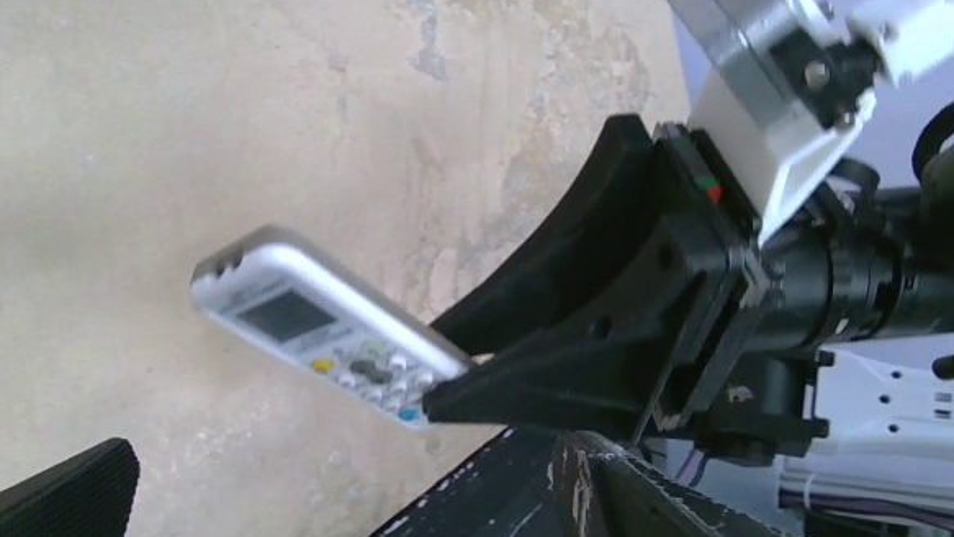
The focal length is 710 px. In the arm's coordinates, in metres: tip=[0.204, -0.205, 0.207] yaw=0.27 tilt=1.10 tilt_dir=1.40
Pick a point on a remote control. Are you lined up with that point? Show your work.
Remote control: pixel (275, 292)
Spot straight below the gripper: (68, 415)
Error right in the image ≈ 0.025 m
Error up in the image ≈ 0.041 m
Image right, in the arm's axes = (cos(yaw), sin(yaw)) = (cos(0.27), sin(0.27)) = (0.964, 0.267)
Image up, in the arm's axes = (-sin(yaw), cos(yaw)) = (-0.267, 0.964)
Move = error right × image right + error up × image up = 0.025 × (0.964, 0.267) + 0.041 × (-0.267, 0.964) = (0.013, 0.046) m
New position = tip + move = (0.204, -0.205) + (0.013, 0.046) = (0.217, -0.159) m
Length of the move = √(0.013² + 0.046²) = 0.048 m
Lined up (within 0.02 m)? 0.048 ≥ 0.02, so no
